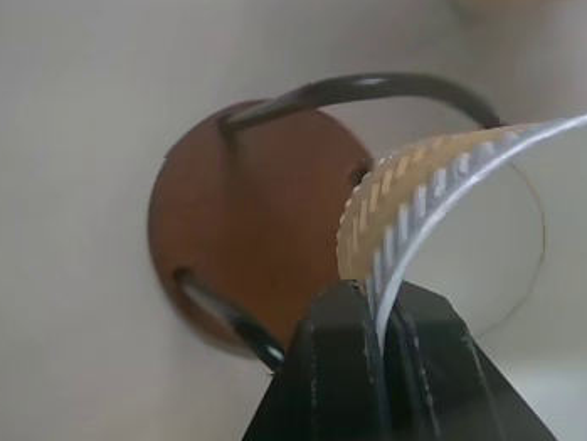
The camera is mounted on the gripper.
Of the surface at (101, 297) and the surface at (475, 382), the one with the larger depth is the surface at (101, 297).
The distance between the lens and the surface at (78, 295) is 262 mm.
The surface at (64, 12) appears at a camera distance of 260 mm.
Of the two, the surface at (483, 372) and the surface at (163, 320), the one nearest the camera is the surface at (483, 372).
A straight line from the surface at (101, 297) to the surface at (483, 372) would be 218 mm long.
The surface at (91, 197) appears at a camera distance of 262 mm.
